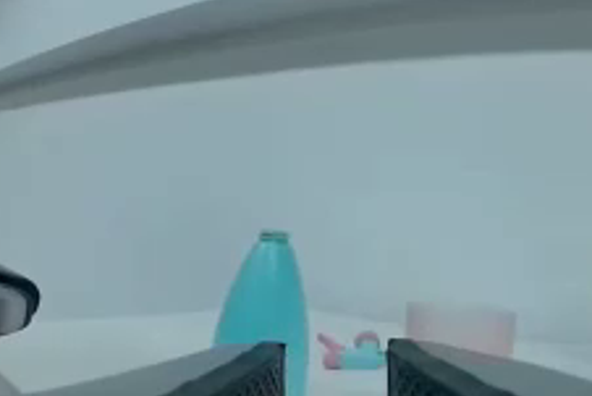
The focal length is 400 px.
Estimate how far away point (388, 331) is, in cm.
63.8
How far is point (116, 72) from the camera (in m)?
1.421
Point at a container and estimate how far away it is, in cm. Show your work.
Pixel: (260, 300)
Edges: (220, 314), (309, 321)
Apparent size = √((309 - 220)² + (321 - 314)²) = 89 px
Actual size ≈ 7.2 cm
Distance from the camera = focal length × actual size / apparent size = 400 × 7.2 / 89 = 32.4 cm
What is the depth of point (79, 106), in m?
1.490
